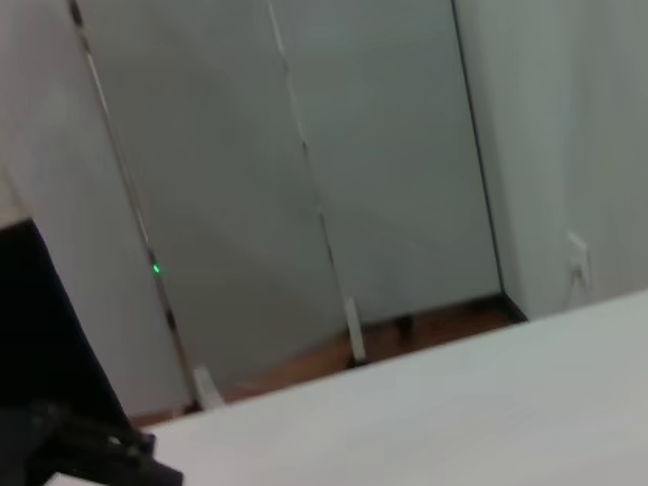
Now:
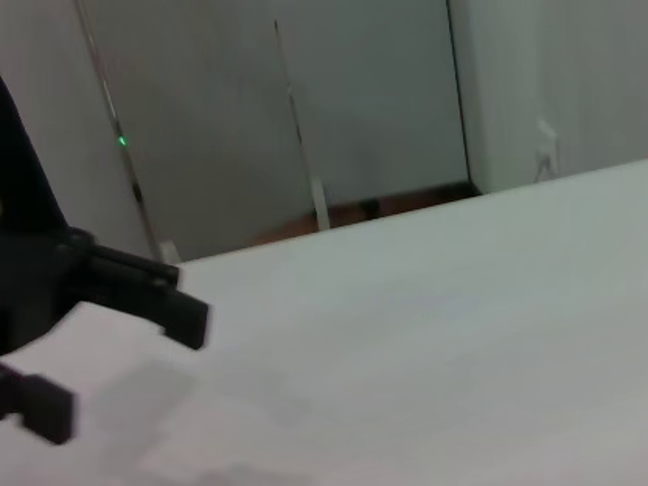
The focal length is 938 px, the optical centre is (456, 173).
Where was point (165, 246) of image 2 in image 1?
[199, 372]
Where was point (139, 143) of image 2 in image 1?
[172, 270]
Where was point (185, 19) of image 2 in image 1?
[216, 146]
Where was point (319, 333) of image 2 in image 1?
[341, 484]
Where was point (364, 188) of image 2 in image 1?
[397, 304]
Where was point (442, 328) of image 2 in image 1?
[467, 475]
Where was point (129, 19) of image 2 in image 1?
[162, 149]
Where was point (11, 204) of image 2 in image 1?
[44, 341]
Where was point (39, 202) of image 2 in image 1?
[72, 339]
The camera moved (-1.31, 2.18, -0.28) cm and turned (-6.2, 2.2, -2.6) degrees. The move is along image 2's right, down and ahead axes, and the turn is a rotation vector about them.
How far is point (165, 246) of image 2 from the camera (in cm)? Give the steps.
Same point in image 1: (199, 372)
Lens distortion: small
With the camera's turn undone = (199, 372) rotated by (6.2, -2.2, 2.6) degrees = (158, 257)
Shift in y = 257 − 246 = 11 px
Pixels from centre = 257 − 173 = 84 px
Depth = (focal length × move down − pixels from centre × move ahead) / shift = (938 × 2.18 − 84 × (-0.28)) / 11 = (2044.84 − (-23.52)) / 11 = 2068.36 / 11 = 188.0 cm
